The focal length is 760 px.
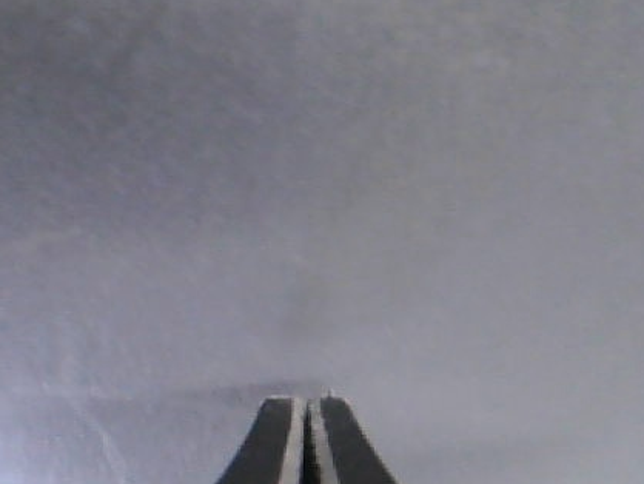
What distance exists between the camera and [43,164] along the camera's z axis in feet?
0.323

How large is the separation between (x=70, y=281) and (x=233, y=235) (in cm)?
2.4

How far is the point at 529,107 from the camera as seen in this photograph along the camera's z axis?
114 mm

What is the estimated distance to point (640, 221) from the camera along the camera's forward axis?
0.137 metres

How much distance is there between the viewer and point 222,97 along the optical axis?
101 millimetres

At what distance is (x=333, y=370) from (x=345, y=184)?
4.2 cm

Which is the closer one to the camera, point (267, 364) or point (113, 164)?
point (113, 164)

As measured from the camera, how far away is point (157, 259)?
112mm

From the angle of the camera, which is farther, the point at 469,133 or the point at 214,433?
the point at 214,433

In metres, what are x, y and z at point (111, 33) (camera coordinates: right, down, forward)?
(-0.025, -0.025, 0.092)

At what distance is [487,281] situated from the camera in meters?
0.135

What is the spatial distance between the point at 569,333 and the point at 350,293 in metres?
0.052

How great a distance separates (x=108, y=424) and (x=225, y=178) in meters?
0.052

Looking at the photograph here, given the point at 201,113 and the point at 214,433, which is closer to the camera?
the point at 201,113

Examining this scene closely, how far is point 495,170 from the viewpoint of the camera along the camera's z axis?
0.392 feet

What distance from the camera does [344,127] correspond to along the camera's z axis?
0.350 ft

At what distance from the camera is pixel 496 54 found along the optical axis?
0.106 metres

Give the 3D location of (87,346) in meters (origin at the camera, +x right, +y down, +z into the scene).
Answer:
(-0.037, 0.016, 0.118)

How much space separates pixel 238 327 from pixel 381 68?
0.049 meters

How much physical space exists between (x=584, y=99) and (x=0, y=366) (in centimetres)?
9.7

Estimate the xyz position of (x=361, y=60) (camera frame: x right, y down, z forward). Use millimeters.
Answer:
(5, -24, 101)
